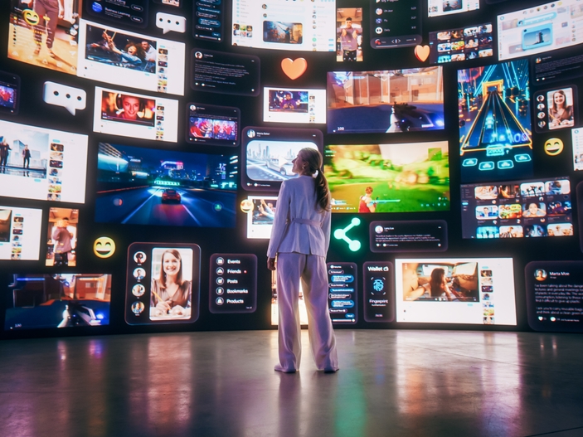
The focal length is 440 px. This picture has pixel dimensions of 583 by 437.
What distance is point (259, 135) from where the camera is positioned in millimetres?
5702

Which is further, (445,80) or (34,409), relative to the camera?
(445,80)

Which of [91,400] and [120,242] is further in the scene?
[120,242]

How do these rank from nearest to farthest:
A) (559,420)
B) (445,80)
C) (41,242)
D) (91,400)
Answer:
1. (559,420)
2. (91,400)
3. (41,242)
4. (445,80)

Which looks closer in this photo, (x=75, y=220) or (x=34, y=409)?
(x=34, y=409)

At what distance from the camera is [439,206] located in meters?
5.41

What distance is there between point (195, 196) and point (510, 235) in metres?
3.84

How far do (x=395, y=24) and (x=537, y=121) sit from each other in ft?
7.42

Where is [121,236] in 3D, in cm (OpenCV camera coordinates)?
(-192, 21, 511)

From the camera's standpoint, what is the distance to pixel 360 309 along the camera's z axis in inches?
220

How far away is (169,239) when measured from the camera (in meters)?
5.32

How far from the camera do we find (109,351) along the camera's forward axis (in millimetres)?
3865

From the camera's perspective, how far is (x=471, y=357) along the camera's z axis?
11.2 feet

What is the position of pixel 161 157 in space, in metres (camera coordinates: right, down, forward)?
(-1.53, -0.71, 5.29)

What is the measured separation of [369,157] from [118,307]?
11.5 ft

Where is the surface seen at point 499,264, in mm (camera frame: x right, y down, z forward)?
(2535, 565, 5228)

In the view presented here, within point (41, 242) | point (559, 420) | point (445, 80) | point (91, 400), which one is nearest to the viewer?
point (559, 420)

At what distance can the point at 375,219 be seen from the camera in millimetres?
5636

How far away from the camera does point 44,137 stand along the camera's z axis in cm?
480

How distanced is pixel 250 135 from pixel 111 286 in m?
2.44

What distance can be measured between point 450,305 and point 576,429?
3704 mm

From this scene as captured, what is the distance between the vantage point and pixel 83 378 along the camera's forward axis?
2789mm

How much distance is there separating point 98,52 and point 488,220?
4.99 m
